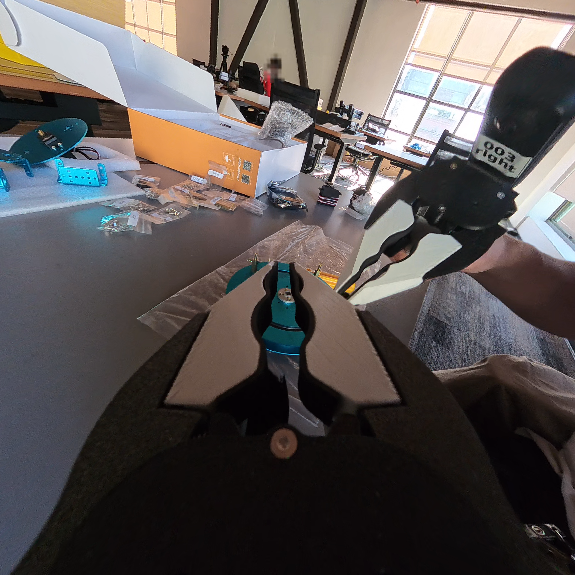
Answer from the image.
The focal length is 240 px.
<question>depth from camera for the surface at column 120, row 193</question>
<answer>36.9 cm</answer>
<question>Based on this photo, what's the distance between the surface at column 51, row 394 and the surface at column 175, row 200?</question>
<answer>30.5 cm</answer>
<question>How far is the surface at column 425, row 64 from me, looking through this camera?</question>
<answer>467.3 cm</answer>
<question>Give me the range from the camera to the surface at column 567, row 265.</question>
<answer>28.7 cm</answer>
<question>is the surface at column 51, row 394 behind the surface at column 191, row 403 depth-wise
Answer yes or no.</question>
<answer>Yes</answer>
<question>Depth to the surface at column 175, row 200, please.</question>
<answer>37.9 cm</answer>
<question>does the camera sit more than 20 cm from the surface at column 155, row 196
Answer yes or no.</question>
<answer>Yes</answer>
